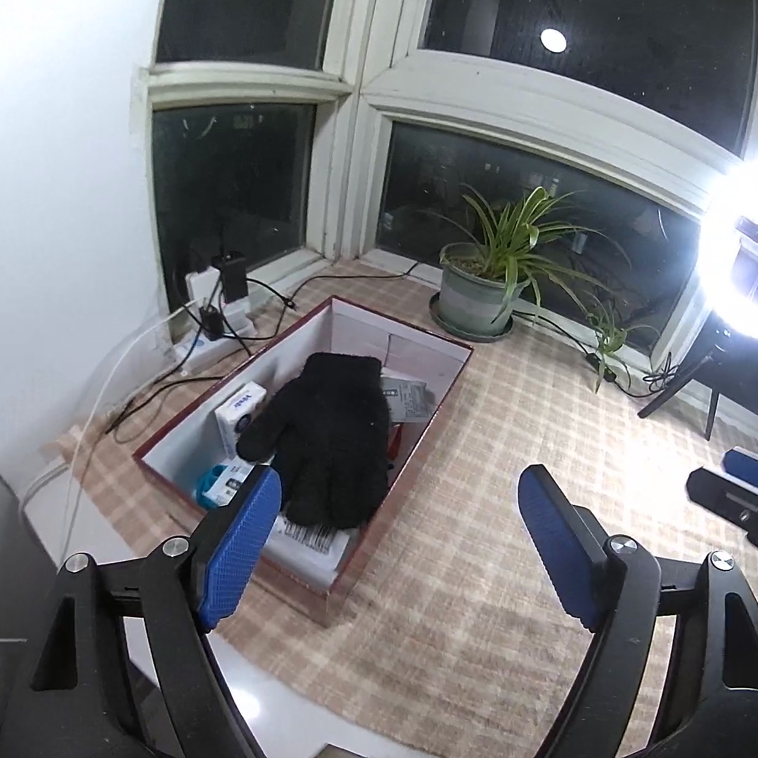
Operator: In this photo, with respect to the potted plant, does the black knit glove appear left or right?
Robot: left
Operator: Would you say the black knit glove is farther from the viewer than the open red box at (383, 329), or closer to the viewer?
Robot: closer
Operator: Does the black knit glove measure over 75 millimeters across?
Robot: Yes
Operator: To get to the black knit glove, which way along the depth axis does the potted plant move, closer to the camera or farther from it?
Robot: closer
